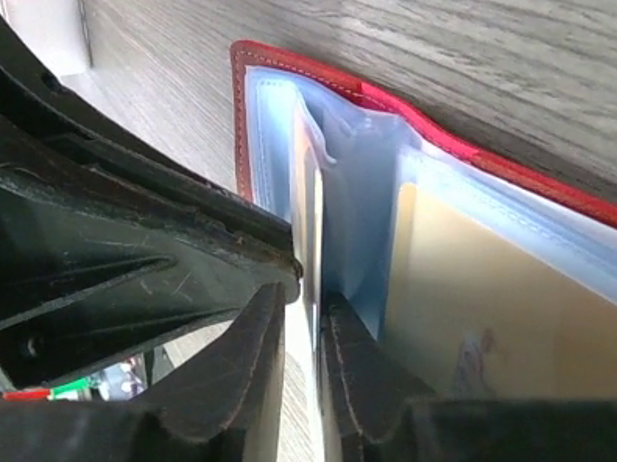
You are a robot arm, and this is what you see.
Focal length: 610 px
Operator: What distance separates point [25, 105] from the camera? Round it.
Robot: I'd say 0.15 meters.
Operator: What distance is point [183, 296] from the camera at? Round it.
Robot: I'd estimate 0.16 meters.
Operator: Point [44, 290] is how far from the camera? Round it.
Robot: Point [44, 290] sits about 0.15 meters away.
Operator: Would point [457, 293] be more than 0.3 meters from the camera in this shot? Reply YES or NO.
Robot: NO.
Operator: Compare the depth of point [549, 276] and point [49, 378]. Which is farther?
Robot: The more distant is point [49, 378].
